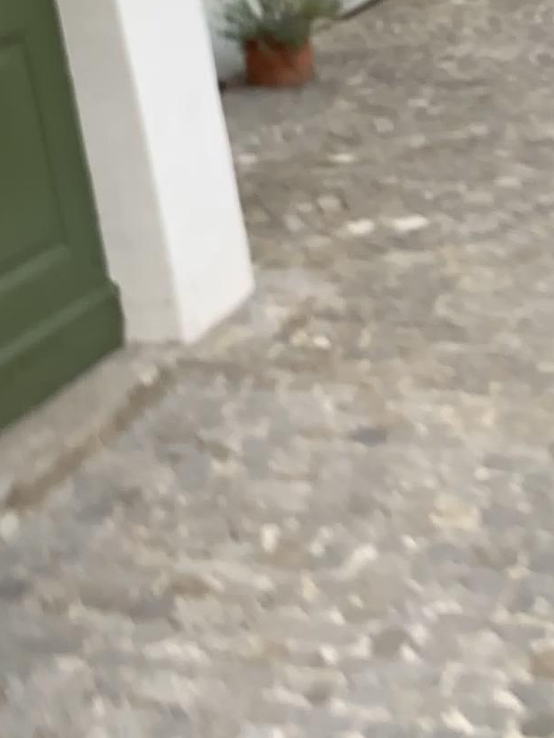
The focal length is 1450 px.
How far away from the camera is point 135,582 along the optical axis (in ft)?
9.20

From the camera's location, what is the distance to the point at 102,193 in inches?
151

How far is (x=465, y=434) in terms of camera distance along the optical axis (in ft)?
10.7

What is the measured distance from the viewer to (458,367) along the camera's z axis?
361cm

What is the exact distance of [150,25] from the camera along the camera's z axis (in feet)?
12.4

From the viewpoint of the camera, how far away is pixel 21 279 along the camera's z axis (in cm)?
364

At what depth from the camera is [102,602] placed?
108 inches

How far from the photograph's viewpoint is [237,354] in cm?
388

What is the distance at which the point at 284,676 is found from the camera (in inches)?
97.3
